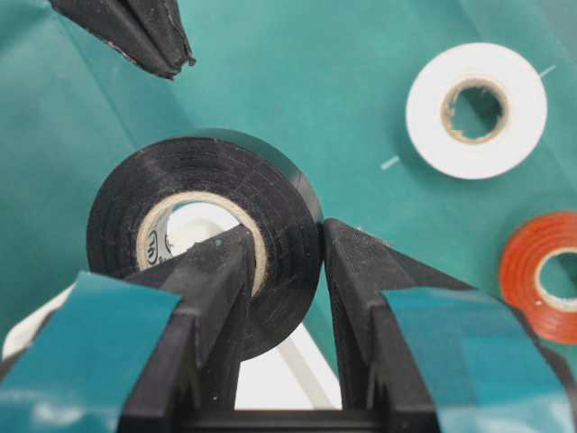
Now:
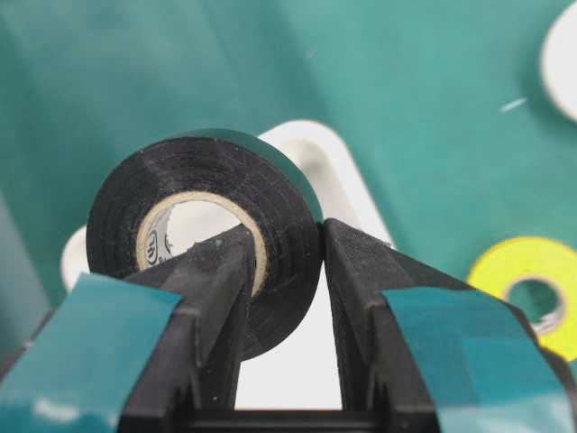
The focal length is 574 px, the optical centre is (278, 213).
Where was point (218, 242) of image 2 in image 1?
on the gripper
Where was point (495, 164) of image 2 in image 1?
[381, 220]
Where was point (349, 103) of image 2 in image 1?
hidden
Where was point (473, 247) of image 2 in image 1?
hidden
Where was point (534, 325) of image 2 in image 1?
hidden
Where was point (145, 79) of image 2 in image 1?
[64, 176]
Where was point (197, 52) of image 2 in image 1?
[106, 147]
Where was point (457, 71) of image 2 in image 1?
[334, 139]
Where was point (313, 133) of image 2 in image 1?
[210, 214]
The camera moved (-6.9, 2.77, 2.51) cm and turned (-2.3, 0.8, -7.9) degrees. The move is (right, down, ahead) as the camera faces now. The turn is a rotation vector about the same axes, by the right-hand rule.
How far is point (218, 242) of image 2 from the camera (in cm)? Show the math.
Same point in image 1: it moves with the camera, so can't triangulate
Depth ~ 12.8 cm
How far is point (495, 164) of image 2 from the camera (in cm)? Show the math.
Same point in image 1: (381, 220)
Lens distortion: small
With the camera's turn undone = (381, 220) rotated by (2.3, -0.8, 7.9) degrees = (372, 211)
Disparity in x = 372 - 495 = -123 px
Pixels from centre = 372 - 278 = 94 px
Depth = (focal length * move right - pixels from centre * move ahead) / disparity = (574 * (-6.9) - 94 * 2.51) / (-123) = (-3960.6 - 235.94) / (-123) = -4196.54 / (-123) = 34.1 cm
